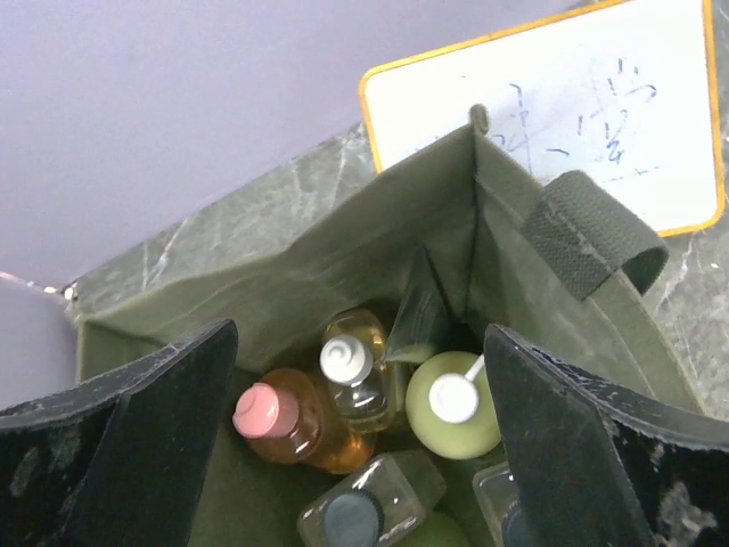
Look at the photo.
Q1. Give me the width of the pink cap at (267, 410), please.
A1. 3.9 centimeters

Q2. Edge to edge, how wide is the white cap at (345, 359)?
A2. 3.4 centimeters

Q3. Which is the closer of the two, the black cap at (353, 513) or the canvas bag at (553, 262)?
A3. the canvas bag

